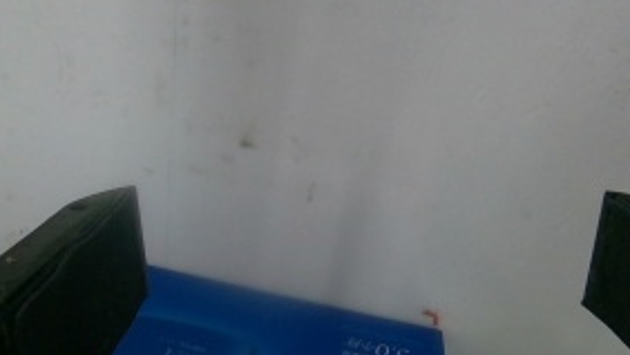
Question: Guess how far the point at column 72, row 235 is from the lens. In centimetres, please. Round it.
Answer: 7 centimetres

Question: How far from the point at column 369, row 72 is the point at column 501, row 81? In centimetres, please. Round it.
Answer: 6 centimetres

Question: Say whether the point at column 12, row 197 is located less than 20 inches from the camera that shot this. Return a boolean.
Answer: true

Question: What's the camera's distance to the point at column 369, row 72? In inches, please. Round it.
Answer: 9 inches

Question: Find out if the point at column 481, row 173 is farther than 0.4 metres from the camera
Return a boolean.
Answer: false

